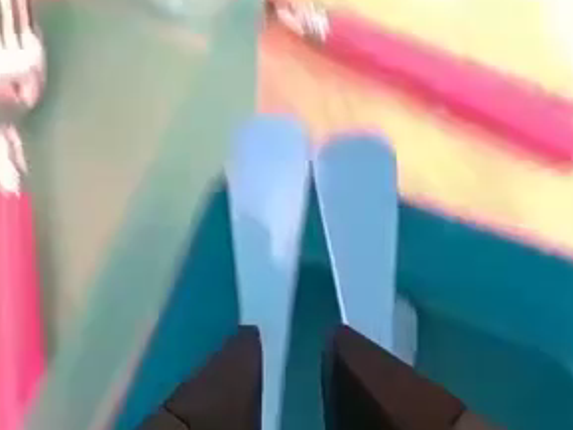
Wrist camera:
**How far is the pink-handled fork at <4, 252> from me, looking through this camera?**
Roughly 8.1 in.

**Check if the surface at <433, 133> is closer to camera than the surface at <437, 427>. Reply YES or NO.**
NO.

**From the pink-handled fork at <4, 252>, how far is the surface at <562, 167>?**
~7.4 in

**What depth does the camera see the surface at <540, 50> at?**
Depth: 9.3 in.

